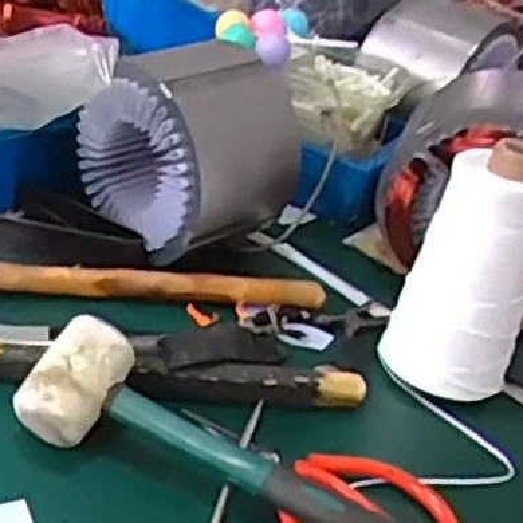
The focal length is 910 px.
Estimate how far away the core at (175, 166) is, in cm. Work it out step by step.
Edges: (77, 151), (301, 151)
Real span ~ 17.2 cm
Span in the image = 301 - 77 = 224 px
Depth = focal length * real span / span in the image = 910 * 17.2 / 224 = 69.9 cm
